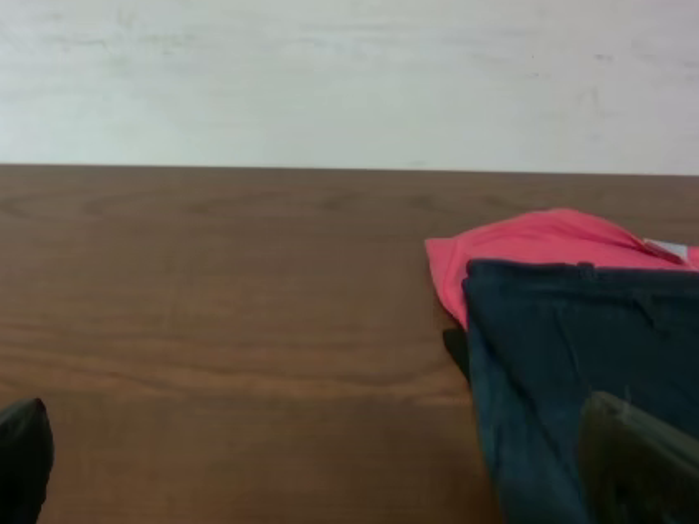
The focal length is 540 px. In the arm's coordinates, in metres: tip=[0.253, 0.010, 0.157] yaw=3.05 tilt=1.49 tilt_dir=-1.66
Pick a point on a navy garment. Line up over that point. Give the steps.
Navy garment: at (645, 361)
Where the gripper would land: below the picture
Error right in the picture: about 0.197 m
Error up in the picture: about 0.178 m
Picture right, in the arm's axes = (cos(yaw), sin(yaw)) = (cos(3.05), sin(3.05)) = (-0.996, 0.091)
Picture up, in the arm's axes = (-sin(yaw), cos(yaw)) = (-0.091, -0.996)
Move = error right * picture right + error up * picture up = 0.197 * (-0.996, 0.091) + 0.178 * (-0.091, -0.996) = (-0.212, -0.159) m
Goal = tip + move = (0.253, 0.010) + (-0.212, -0.159) = (0.041, -0.149) m
Distance to move = sqrt((-0.212)^2 + (-0.159)^2) = 0.265 m
Lined up to begin with (within 0.02 m)? 0.265 >= 0.02, so no
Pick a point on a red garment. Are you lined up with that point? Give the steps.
Red garment: at (531, 255)
Where the gripper would land: below the picture
Error right in the picture: about 0.175 m
Error up in the picture: about 0.306 m
Picture right, in the arm's axes = (cos(yaw), sin(yaw)) = (cos(3.05), sin(3.05)) = (-0.996, 0.091)
Picture up, in the arm's axes = (-sin(yaw), cos(yaw)) = (-0.091, -0.996)
Move = error right * picture right + error up * picture up = 0.175 * (-0.996, 0.091) + 0.306 * (-0.091, -0.996) = (-0.202, -0.289) m
Goal = tip + move = (0.253, 0.010) + (-0.202, -0.289) = (0.051, -0.279) m
Distance to move = sqrt((-0.202)^2 + (-0.289)^2) = 0.353 m
Lined up (within 0.02 m)? 0.353 >= 0.02, so no
